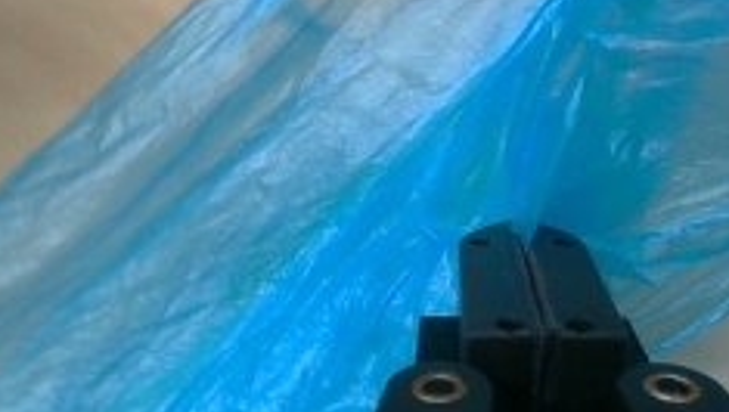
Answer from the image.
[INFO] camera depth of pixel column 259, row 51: 9.3in.
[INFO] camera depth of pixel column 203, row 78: 9.2in.
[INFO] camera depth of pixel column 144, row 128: 8.9in.
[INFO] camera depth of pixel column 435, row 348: 3.5in.
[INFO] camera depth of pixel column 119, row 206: 8.3in.
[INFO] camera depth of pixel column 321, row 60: 8.9in.
